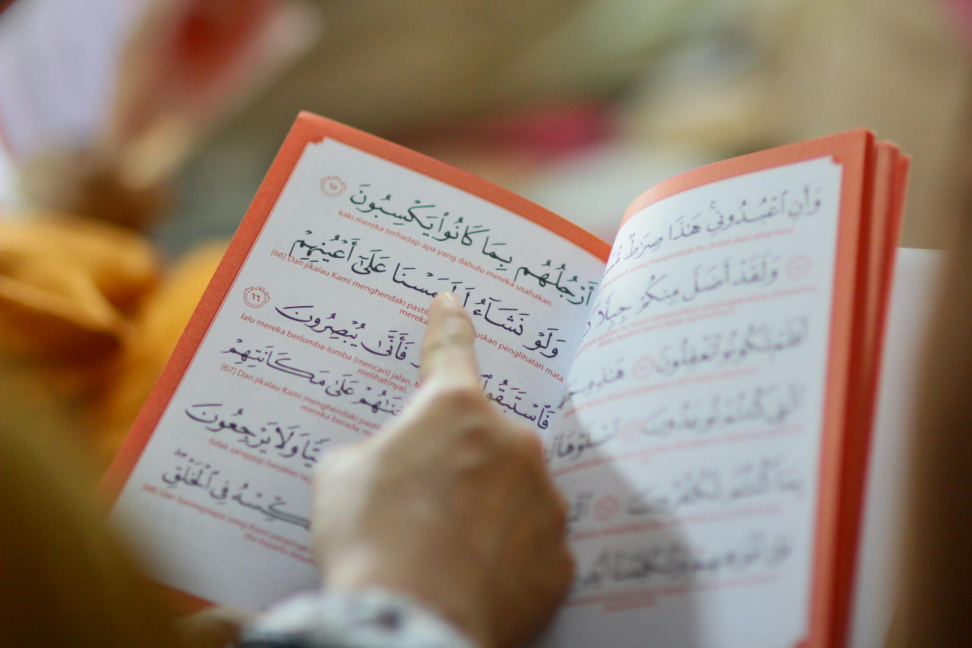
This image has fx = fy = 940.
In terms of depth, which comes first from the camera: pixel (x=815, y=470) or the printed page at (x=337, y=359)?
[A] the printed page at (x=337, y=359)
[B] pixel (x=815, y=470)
B
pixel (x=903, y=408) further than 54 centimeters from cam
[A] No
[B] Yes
A
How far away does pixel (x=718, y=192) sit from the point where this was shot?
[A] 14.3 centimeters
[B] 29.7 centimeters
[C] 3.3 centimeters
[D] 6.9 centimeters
B
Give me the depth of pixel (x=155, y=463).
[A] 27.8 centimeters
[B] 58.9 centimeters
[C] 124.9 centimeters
A
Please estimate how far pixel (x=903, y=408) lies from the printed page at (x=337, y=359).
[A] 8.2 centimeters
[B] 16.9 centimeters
B
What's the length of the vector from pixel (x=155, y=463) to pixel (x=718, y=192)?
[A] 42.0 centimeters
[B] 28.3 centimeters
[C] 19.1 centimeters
C
